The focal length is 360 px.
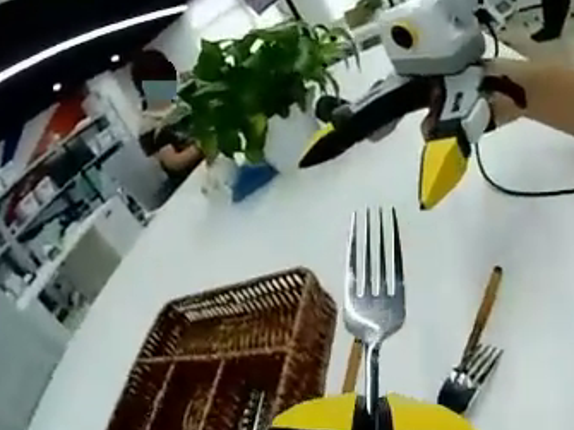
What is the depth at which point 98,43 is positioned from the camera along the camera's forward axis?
416.5 centimetres

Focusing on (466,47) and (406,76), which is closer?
(466,47)

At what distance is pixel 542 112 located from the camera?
0.925 feet

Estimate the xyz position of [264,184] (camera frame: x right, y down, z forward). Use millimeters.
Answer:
(-49, -66, 788)

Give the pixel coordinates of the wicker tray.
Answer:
(218, 374)

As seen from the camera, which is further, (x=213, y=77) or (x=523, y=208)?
(x=213, y=77)

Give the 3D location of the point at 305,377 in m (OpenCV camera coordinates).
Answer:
(0.010, 0.133, 0.276)

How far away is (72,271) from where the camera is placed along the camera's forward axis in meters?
2.767

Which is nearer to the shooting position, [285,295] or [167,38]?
[285,295]

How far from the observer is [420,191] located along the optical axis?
0.202 metres

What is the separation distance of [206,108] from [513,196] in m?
0.552

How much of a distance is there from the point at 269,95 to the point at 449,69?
0.426m

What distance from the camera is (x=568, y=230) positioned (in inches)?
10.02

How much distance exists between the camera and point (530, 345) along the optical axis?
204mm

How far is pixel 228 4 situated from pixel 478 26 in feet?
16.919

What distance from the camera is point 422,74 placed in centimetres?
28.1

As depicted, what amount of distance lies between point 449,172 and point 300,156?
54.6cm

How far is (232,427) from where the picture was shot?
29.0cm
